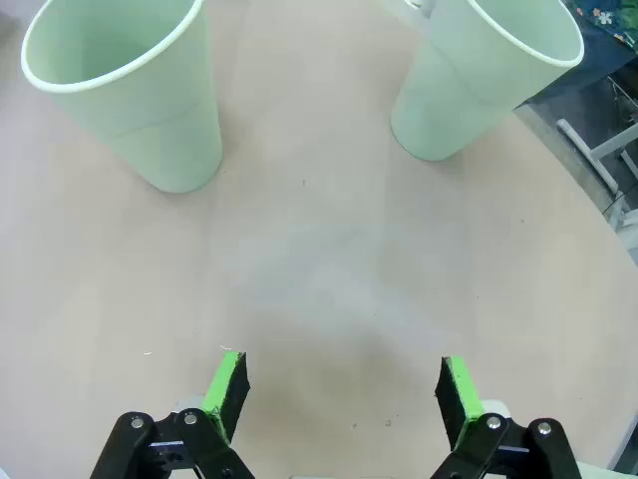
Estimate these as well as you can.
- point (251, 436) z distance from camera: 239 millimetres
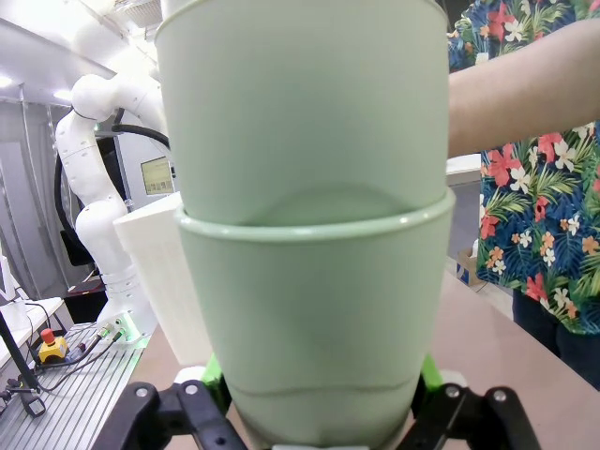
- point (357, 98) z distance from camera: 60 millimetres
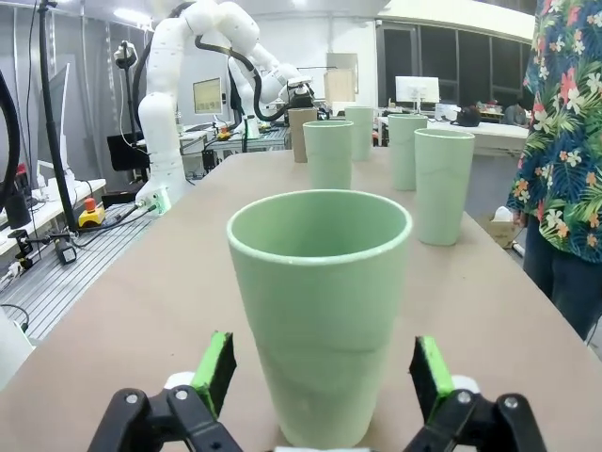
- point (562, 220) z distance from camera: 535 millimetres
